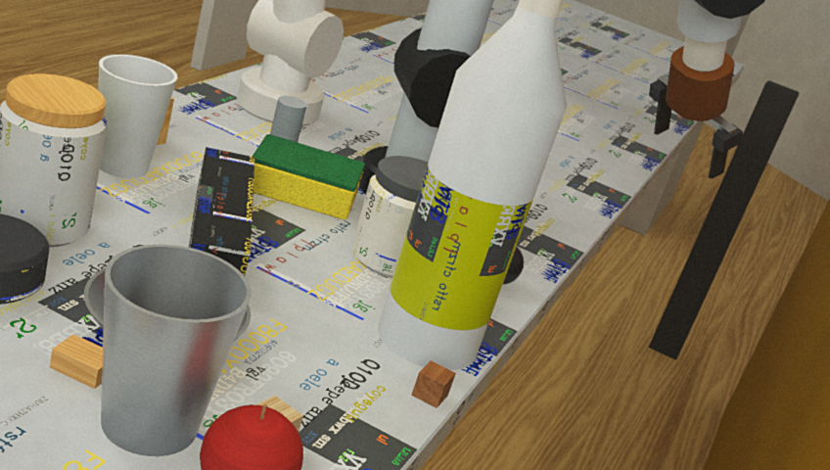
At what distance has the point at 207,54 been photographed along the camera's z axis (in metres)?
3.505

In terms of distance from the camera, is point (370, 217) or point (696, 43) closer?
point (370, 217)

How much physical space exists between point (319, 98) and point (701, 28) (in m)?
0.447

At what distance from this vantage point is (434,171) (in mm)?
826

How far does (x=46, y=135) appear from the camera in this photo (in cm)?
82.3

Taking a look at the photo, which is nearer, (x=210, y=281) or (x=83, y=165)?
(x=210, y=281)

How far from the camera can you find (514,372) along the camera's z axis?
2.398 meters

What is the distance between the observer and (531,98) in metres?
0.778

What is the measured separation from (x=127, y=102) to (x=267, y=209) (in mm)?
167

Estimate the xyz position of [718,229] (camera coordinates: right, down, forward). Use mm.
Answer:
(713, -13, 2514)

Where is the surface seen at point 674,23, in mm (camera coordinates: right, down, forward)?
(1161, -942, 4787)

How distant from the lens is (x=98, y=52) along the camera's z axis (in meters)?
3.417

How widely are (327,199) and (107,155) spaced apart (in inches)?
8.42

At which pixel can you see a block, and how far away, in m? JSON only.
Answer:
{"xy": [78, 360], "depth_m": 0.731}

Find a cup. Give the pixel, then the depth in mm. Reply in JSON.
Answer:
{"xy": [162, 351], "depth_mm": 642}

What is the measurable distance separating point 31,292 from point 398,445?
29.8 centimetres

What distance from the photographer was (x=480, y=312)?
2.831ft

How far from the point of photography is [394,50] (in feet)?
5.379

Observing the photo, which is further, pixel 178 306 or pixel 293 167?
pixel 293 167
